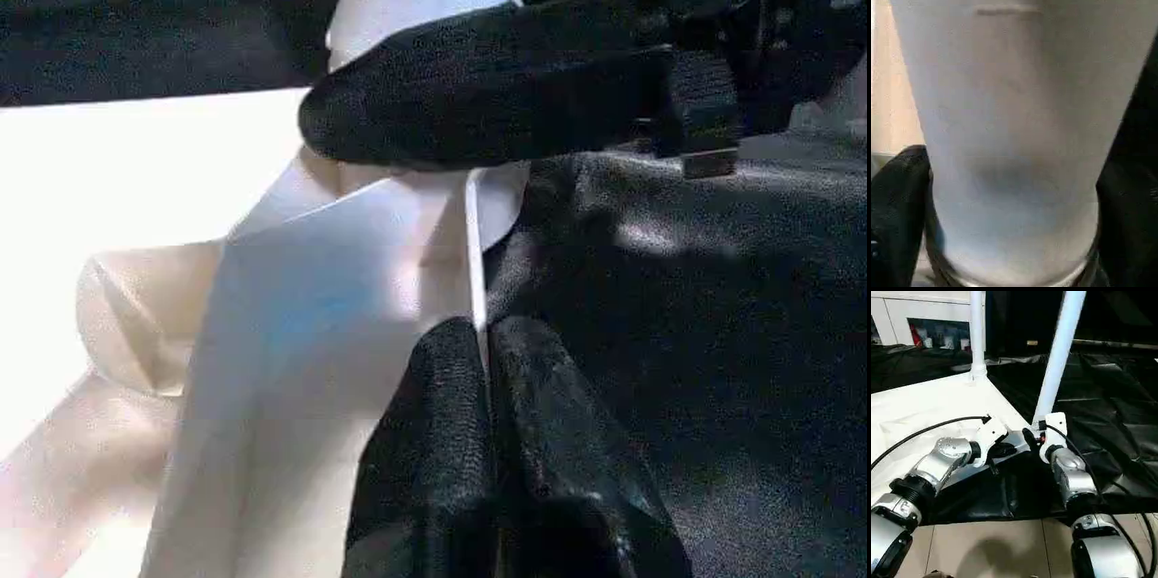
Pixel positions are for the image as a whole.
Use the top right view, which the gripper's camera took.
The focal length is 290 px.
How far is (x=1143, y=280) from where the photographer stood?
2.70 inches

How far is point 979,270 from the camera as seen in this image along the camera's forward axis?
8.0 centimetres

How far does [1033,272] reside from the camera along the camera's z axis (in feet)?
0.261

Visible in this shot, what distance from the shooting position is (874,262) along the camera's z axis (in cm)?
6.3

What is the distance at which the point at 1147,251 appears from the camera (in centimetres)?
6.9

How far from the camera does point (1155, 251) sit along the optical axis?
0.222 ft

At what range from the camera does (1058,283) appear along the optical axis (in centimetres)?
8.2

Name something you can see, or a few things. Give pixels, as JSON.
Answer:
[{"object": "tube", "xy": [1021, 103]}]
